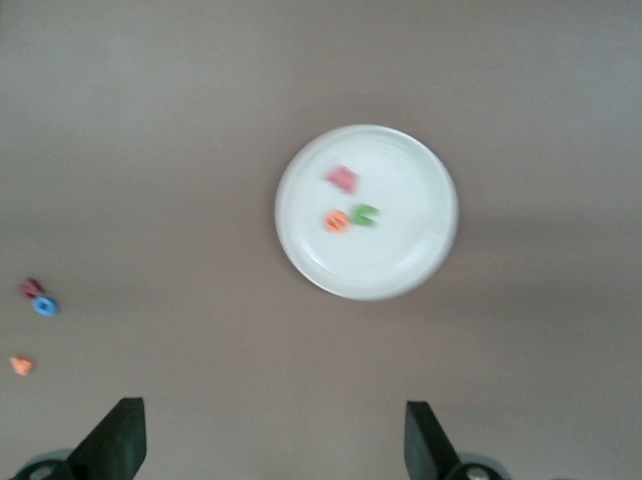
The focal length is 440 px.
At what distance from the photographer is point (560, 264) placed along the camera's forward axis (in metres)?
0.529

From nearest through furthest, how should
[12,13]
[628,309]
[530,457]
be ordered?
[12,13]
[628,309]
[530,457]

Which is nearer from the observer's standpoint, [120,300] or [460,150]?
[460,150]

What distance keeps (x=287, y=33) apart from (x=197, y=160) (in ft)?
0.568

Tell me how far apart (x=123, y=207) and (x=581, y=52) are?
1.780 feet

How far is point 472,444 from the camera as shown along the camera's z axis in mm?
593

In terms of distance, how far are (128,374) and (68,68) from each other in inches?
15.42

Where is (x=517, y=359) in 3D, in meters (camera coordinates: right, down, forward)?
(0.248, 0.151, 0.560)

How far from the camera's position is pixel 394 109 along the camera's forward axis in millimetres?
494

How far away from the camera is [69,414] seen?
61.0 cm

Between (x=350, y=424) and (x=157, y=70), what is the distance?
505 millimetres

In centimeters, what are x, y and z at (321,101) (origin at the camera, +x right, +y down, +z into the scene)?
(0.0, -15.4, 49.5)

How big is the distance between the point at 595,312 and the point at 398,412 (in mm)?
273

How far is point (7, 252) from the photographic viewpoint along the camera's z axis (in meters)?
0.552

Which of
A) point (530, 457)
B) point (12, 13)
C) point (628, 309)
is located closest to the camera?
point (12, 13)

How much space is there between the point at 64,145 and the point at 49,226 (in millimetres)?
105

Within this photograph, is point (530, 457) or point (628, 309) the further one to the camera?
point (530, 457)

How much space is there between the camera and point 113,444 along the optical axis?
0.401 ft

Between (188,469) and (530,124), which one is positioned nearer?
(530,124)

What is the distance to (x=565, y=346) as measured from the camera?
21.78 inches

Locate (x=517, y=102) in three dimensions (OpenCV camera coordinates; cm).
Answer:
(21.4, -15.0, 48.8)

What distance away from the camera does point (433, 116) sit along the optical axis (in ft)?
1.622

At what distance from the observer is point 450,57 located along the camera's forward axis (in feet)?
1.573
